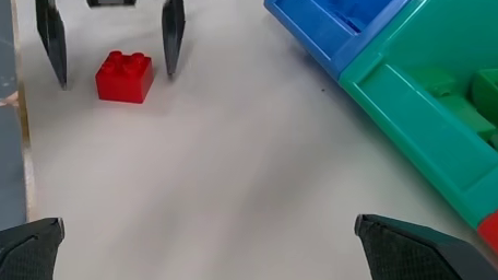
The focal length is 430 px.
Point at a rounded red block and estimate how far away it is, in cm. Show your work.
Position in the image: (126, 76)
Opposite edges: (96, 74), (152, 79)
Size in pixels = sqrt((152 - 96)**2 + (79 - 74)**2) = 56 px
Real size ~ 3.7 cm
Distance from the camera = focal length * real size / size in pixels = 430 * 3.7 / 56 = 28.4 cm
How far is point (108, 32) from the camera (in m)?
0.359
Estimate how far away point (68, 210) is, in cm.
23.3
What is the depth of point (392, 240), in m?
0.089
